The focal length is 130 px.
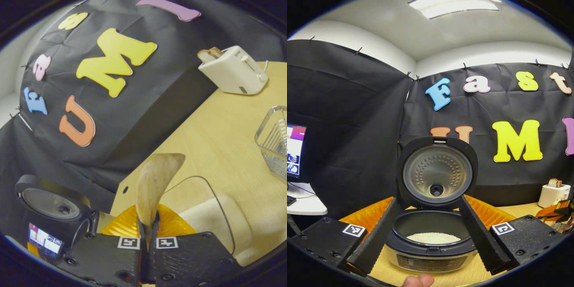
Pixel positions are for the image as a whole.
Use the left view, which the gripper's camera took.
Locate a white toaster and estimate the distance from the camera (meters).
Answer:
[234,73], 0.258 meters

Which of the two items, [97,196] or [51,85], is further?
[97,196]

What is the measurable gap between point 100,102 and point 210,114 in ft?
1.758

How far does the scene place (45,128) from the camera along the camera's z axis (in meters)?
0.859

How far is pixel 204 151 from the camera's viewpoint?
36.3 cm

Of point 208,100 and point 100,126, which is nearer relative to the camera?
point 208,100

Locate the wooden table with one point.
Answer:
(232, 147)

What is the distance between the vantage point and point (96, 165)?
3.135ft

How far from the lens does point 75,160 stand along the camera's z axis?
3.169 ft

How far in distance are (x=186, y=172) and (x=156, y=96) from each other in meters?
0.403

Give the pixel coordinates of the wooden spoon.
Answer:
[154, 185]

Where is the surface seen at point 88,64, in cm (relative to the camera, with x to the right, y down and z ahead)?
(-28.2, -47.3, 50.9)

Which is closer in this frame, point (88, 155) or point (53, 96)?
point (53, 96)

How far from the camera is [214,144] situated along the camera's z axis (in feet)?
1.132

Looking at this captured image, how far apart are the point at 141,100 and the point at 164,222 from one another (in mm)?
595

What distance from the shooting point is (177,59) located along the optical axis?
1.415ft

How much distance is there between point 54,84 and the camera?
0.615 m

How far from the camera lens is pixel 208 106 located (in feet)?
1.667

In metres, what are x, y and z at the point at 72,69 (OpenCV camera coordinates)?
(-0.392, -0.482, 0.539)

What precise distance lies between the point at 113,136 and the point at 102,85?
34.1 centimetres
